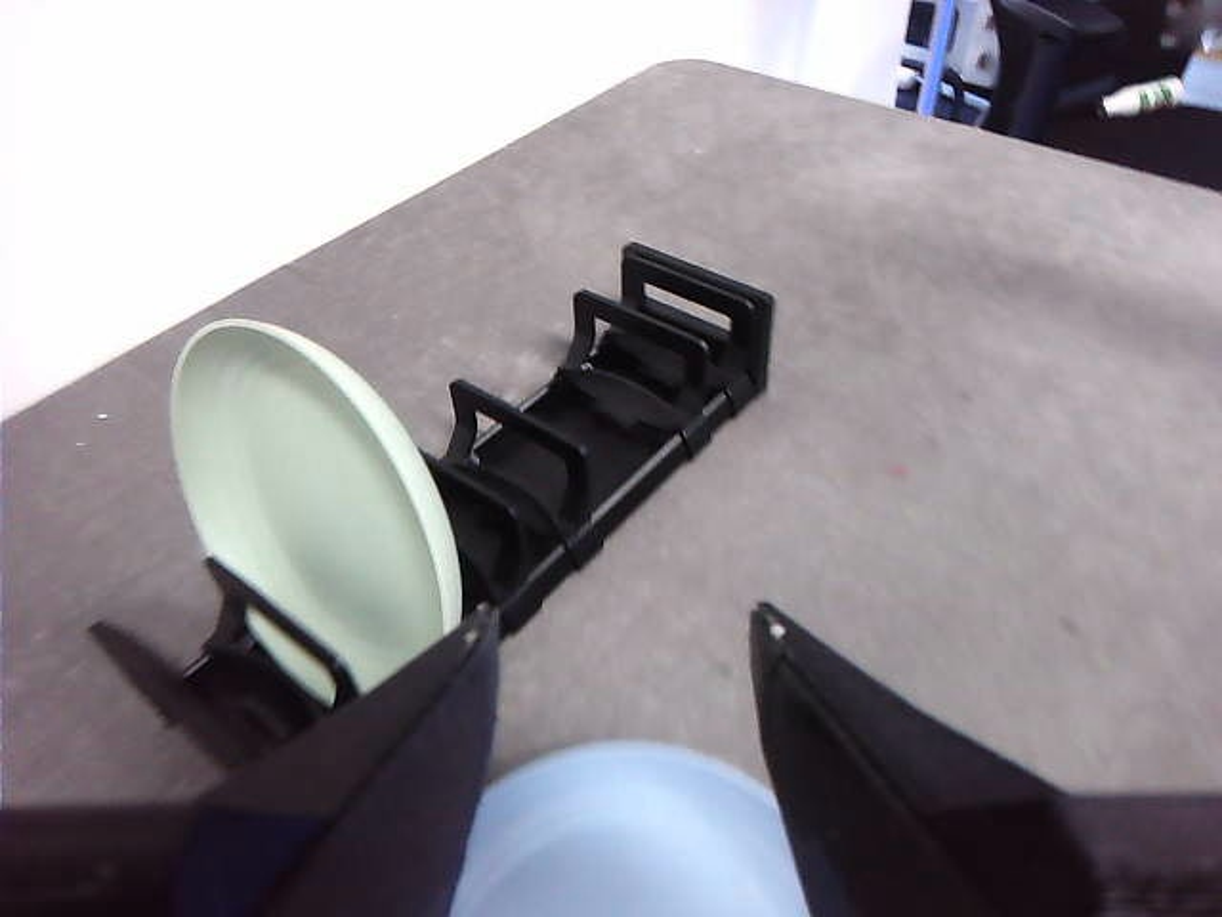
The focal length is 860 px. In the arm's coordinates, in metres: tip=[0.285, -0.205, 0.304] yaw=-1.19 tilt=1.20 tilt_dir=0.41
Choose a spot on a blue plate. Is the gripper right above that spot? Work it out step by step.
Blue plate: pixel (638, 830)
Spot straight below the gripper: below the image
Error right in the image ≈ -0.018 m
Error up in the image ≈ 0.100 m
Image right, in the arm's axes = (cos(yaw), sin(yaw)) = (cos(-1.19), sin(-1.19)) = (0.372, -0.928)
Image up, in the arm's axes = (-sin(yaw), cos(yaw)) = (0.928, 0.372)
Move = error right × image right + error up × image up = -0.018 × (0.372, -0.928) + 0.100 × (0.928, 0.372) = (0.086, 0.054) m
New position = tip + move = (0.285, -0.205) + (0.086, 0.054) = (0.371, -0.151) m
Length of the move = √(0.086² + 0.054²) = 0.102 m
Lined up (within 0.02 m)? 0.102 ≥ 0.02, so no
